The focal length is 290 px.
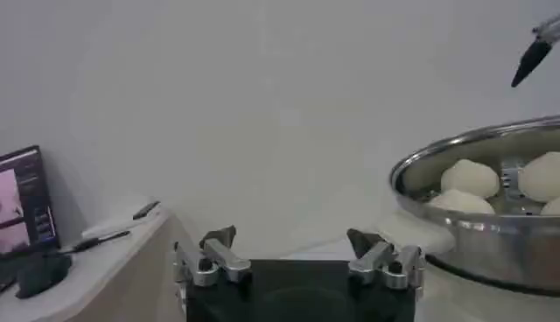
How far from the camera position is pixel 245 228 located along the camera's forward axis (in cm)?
73.5

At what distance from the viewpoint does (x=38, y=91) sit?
69.8cm

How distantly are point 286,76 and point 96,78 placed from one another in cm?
45.4

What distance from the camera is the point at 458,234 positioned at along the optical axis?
0.27m

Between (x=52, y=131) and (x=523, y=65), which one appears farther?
(x=52, y=131)

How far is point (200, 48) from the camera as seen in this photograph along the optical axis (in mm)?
657

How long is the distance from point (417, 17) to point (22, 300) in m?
0.90

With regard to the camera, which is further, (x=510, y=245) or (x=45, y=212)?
(x=45, y=212)

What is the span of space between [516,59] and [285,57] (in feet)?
1.59

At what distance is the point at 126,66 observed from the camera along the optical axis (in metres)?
0.68

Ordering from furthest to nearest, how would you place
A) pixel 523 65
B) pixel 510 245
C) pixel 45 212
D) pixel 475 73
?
pixel 45 212 > pixel 475 73 > pixel 523 65 > pixel 510 245

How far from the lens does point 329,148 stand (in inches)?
26.84

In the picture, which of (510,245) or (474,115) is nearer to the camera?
(510,245)

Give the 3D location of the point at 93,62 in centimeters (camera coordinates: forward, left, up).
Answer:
(67.9, 43.8, 23.4)

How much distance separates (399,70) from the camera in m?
0.63

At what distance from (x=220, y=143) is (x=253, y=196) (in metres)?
0.15

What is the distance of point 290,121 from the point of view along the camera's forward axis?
2.215 ft

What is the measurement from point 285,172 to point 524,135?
448 mm

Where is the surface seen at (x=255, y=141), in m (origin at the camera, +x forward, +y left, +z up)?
(0.690, 0.055, 0.048)

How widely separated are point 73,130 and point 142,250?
1.126 feet

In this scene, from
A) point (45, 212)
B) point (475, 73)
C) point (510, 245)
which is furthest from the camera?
point (45, 212)

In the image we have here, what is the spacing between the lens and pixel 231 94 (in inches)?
26.48

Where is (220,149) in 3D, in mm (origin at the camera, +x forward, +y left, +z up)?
(699, 138, 29)
